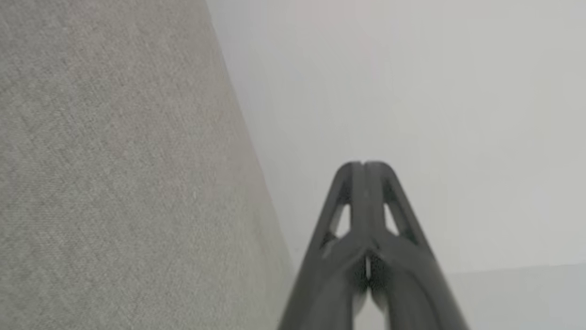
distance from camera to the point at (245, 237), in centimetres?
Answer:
43.6 centimeters.
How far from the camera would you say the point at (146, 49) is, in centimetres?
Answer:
29.1 centimeters.
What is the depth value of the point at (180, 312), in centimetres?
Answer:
30.2 centimeters.
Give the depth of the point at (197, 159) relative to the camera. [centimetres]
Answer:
35.3 centimeters.
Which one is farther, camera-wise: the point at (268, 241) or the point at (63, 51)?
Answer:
The point at (268, 241).
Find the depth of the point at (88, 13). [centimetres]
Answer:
23.9 centimeters.
